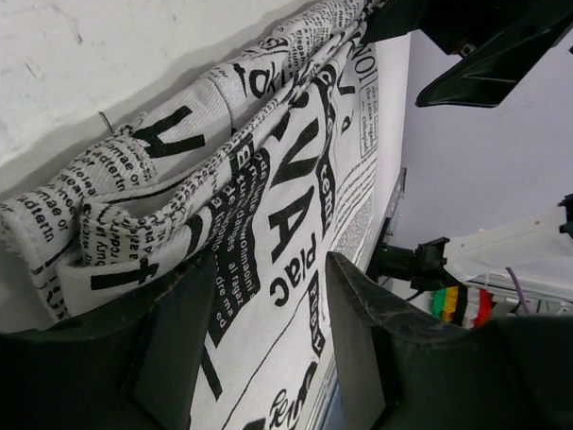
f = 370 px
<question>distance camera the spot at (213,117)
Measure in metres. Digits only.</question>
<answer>0.130</answer>
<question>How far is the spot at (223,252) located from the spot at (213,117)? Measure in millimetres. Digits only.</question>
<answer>51</answer>
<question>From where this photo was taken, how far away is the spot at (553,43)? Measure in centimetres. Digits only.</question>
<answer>25.9</answer>
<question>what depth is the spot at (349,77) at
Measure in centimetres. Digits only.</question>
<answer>27.2</answer>
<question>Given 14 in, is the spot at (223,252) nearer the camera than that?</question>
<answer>yes</answer>
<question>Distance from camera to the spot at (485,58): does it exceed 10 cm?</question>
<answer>yes</answer>
